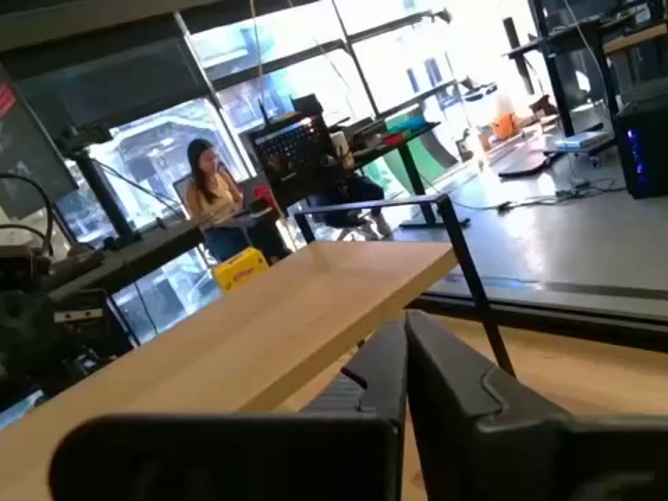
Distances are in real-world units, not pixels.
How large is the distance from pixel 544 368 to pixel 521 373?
1.9 cm

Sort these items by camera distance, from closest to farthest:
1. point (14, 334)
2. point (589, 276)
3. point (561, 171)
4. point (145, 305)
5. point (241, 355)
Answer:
point (241, 355)
point (14, 334)
point (145, 305)
point (589, 276)
point (561, 171)

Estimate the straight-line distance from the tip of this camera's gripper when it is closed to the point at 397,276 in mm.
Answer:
170

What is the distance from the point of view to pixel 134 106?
320.3 cm

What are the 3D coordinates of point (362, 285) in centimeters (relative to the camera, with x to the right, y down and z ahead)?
(1.8, 2.2, 28.5)

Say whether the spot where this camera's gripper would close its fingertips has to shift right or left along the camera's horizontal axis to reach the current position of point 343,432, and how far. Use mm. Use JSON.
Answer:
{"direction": "left", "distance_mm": 16}

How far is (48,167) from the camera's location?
115.9 centimetres

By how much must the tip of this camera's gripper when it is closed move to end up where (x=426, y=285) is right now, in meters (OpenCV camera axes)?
(0.040, 0.003, 0.166)

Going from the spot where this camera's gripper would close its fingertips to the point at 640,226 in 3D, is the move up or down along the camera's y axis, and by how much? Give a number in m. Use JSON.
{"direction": "up", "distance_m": 0.121}

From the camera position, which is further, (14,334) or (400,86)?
(400,86)

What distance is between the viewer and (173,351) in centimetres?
32.2

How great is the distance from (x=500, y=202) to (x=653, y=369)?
2.507 m

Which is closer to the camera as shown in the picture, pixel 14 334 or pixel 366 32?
pixel 14 334

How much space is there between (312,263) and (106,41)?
11.213 ft

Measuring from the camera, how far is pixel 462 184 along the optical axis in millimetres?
3313

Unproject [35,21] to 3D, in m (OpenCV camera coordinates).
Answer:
(-1.837, -1.412, 2.866)

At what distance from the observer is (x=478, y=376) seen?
0.224 feet

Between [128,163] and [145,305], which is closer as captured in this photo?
[145,305]

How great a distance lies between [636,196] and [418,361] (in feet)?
8.040

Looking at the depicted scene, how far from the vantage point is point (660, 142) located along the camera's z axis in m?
1.895

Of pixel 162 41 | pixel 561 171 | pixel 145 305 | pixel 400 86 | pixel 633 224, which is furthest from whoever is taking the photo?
pixel 400 86

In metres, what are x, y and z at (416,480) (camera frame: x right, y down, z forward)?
(0.059, 0.163, 0.313)

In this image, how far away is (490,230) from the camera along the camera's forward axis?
96.49 inches

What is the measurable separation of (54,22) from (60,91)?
0.406 m

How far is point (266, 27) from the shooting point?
335.9 centimetres

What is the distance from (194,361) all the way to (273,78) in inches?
133.60

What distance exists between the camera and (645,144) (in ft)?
6.312
